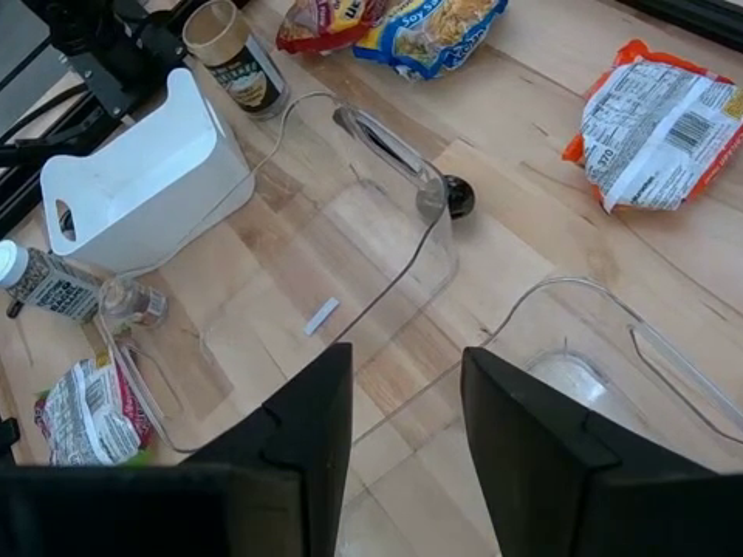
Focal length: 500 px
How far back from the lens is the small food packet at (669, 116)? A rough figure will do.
Around 36 centimeters.
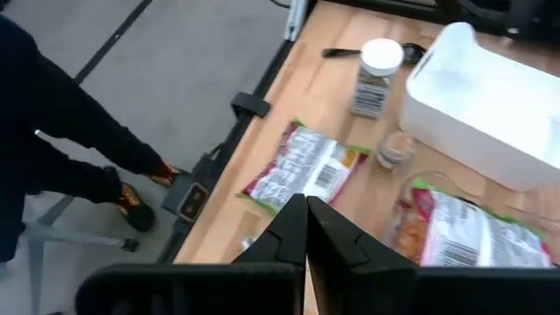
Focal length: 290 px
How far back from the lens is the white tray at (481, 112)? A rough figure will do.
Around 39 centimeters.
